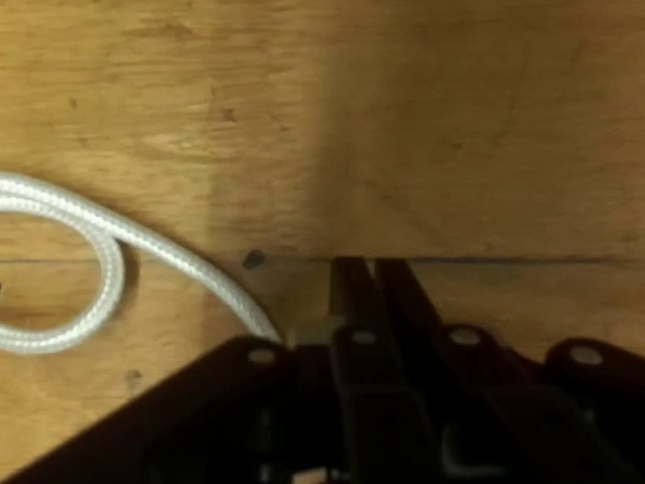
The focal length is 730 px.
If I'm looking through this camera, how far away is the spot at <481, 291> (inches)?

About 7.9in.

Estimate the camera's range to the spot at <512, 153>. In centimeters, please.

About 19.7cm.

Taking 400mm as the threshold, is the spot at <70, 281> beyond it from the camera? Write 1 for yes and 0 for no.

0

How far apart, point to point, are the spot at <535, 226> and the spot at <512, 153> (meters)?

About 0.020m.

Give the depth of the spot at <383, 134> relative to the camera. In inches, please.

About 7.7in.

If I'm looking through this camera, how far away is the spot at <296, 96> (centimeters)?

About 19.5cm.

